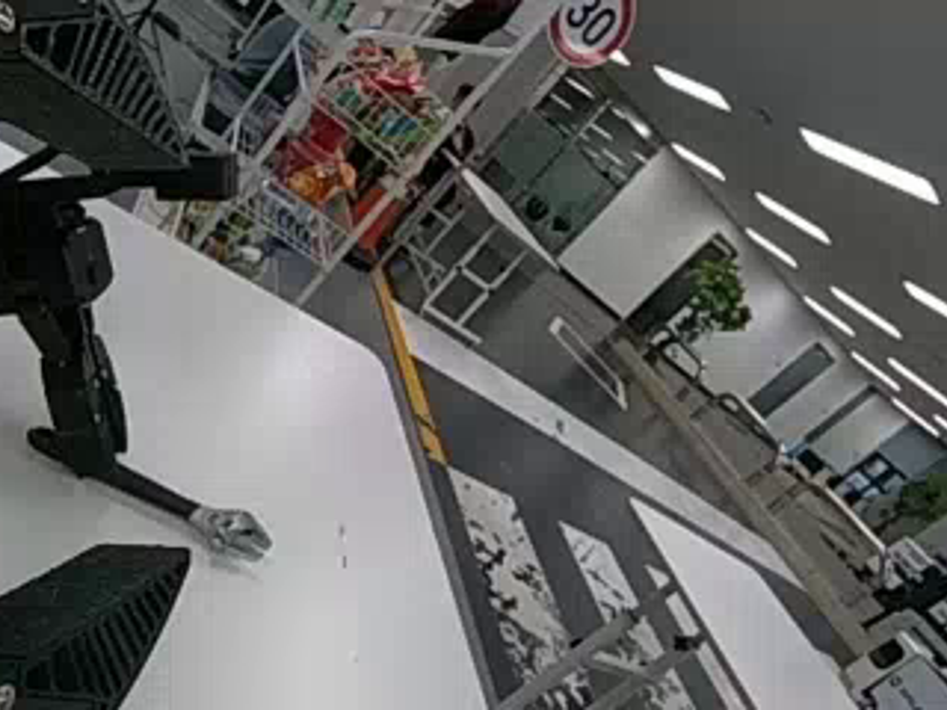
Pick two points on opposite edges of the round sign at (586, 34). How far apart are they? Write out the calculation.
Real span ≈ 39.5 cm
Endpoints: (548, 34), (628, 34)
Apparent span = 628 - 548 = 80 px
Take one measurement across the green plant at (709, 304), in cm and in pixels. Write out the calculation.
Real span ≈ 71.0 cm
Endpoints: (700, 266), (715, 329)
Apparent span = √((715 - 700)² + (329 - 266)²) = 65 px
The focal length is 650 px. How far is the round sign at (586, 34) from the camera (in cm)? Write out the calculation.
Distance = focal length × real span / apparent span = 650 × 39.5 / 80 = 320.9 cm
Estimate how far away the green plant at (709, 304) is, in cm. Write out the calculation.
Distance = focal length × real span / apparent span = 650 × 71.0 / 65 = 710.0 cm
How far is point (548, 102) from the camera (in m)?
6.669
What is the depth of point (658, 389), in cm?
719.4
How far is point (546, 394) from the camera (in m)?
4.411
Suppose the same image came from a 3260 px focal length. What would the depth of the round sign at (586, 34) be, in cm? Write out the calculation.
Distance = focal length × real span / apparent span = 3260 × 39.5 / 80 = 1609.6 cm
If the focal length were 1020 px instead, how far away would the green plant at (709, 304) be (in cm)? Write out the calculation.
Distance = focal length × real span / apparent span = 1020 × 71.0 / 65 = 1114.2 cm
